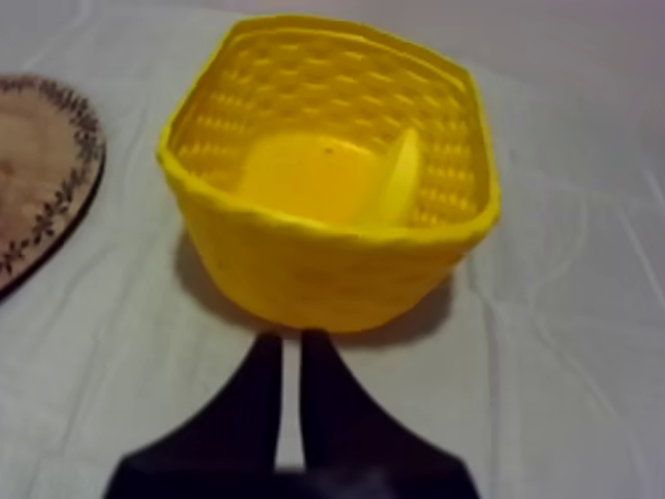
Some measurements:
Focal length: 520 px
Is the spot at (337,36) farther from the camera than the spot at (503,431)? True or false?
True.
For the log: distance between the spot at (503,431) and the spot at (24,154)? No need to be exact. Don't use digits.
Forty centimetres.
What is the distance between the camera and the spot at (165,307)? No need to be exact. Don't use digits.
Thirty centimetres.
